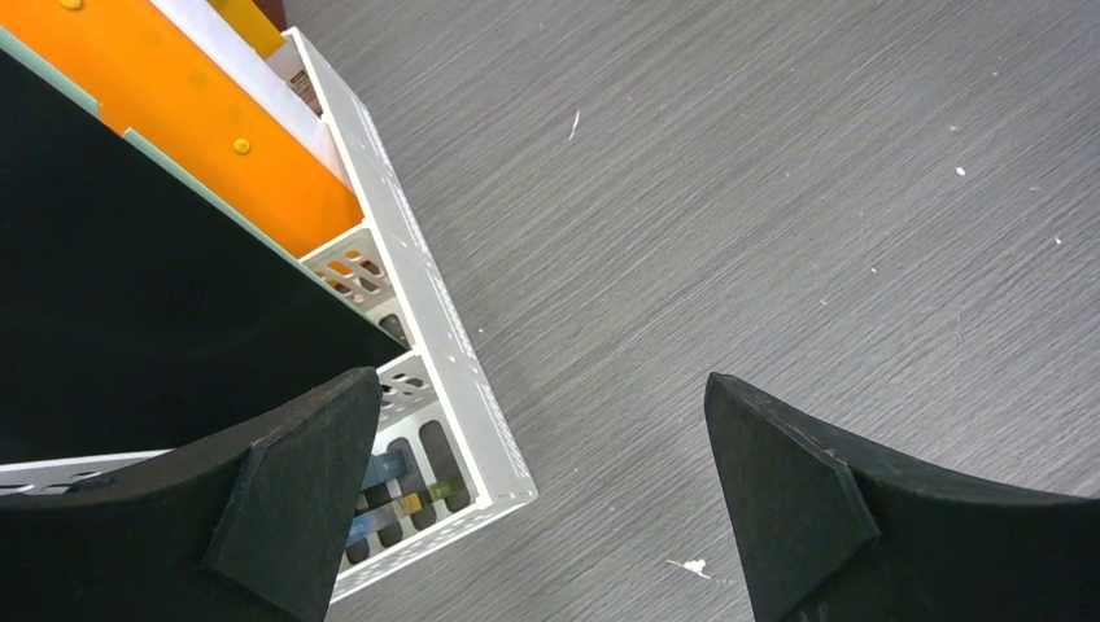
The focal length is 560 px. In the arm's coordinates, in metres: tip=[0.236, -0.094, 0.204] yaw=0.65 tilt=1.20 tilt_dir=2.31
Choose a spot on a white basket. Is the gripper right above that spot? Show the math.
White basket: at (379, 246)
Spot straight below the gripper: (618, 442)
Offset right in the picture ≈ -0.113 m
Offset up in the picture ≈ 0.097 m
Picture right, in the arm's axes = (cos(yaw), sin(yaw)) = (cos(0.65), sin(0.65)) = (0.796, 0.605)
Picture up, in the arm's axes = (-sin(yaw), cos(yaw)) = (-0.605, 0.796)
Move = offset right × picture right + offset up × picture up = -0.113 × (0.796, 0.605) + 0.097 × (-0.605, 0.796) = (-0.149, 0.009) m
Goal = tip + move = (0.236, -0.094) + (-0.149, 0.009) = (0.087, -0.085) m
Length of the move = √((-0.149)² + 0.009²) = 0.149 m
Lined up (within 0.02 m)? 0.149 ≥ 0.02, so no
